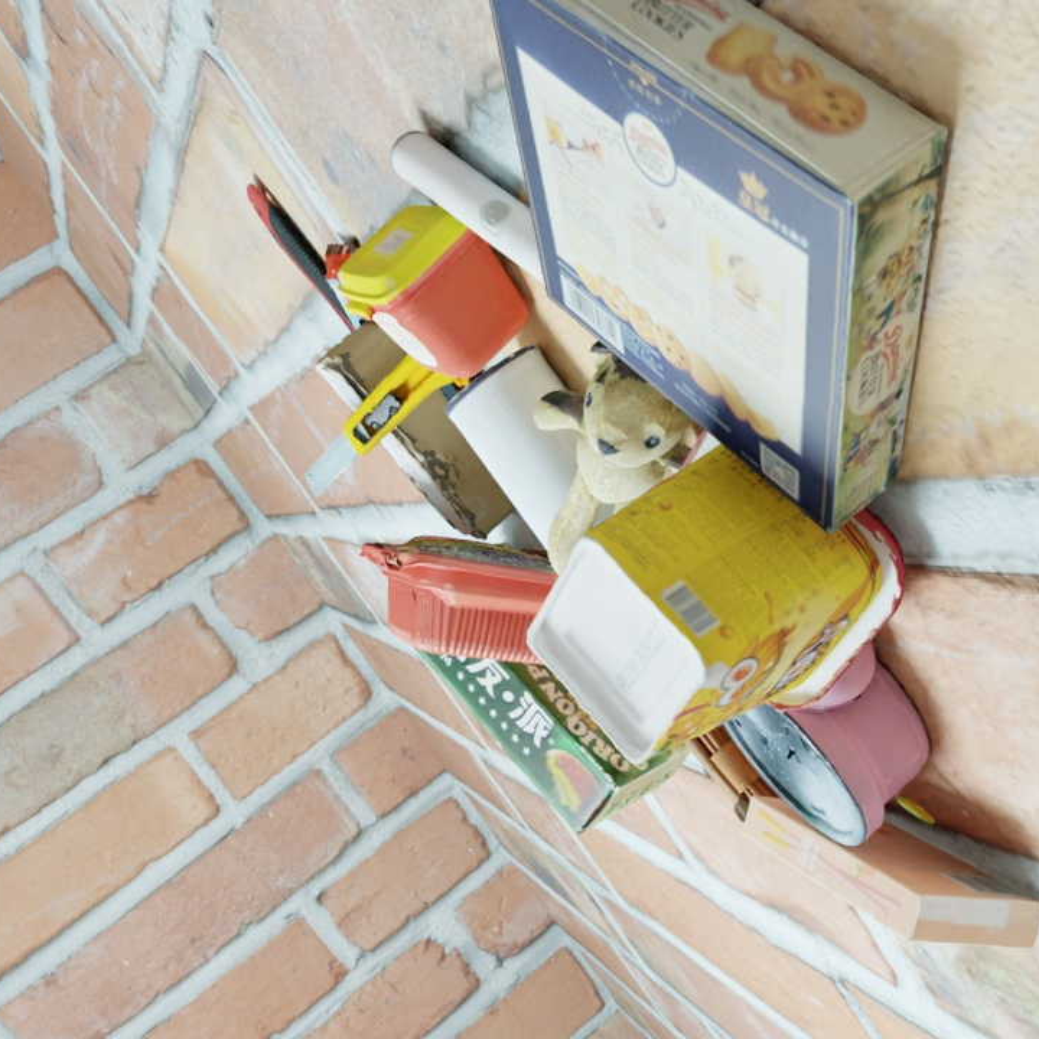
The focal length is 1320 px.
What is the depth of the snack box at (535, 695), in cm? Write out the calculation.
Opposite edges: (413, 539), (645, 796)
True size ≈ 27.1 cm
Size in the image = √((645 - 413)² + (796 - 539)²) = 346 px
Depth = focal length × true size / size in the image = 1320 × 27.1 / 346 = 103.4 cm
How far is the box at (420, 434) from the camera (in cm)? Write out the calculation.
Opposite edges: (350, 332), (507, 518)
True size ≈ 17.4 cm
Size in the image = √((507 - 350)² + (518 - 332)²) = 243 px
Depth = focal length × true size / size in the image = 1320 × 17.4 / 243 = 94.5 cm
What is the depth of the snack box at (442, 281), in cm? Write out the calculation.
Opposite edges: (372, 234), (494, 358)
True size ≈ 9.8 cm
Size in the image = √((494 - 372)² + (358 - 234)²) = 174 px
Depth = focal length × true size / size in the image = 1320 × 9.8 / 174 = 74.3 cm
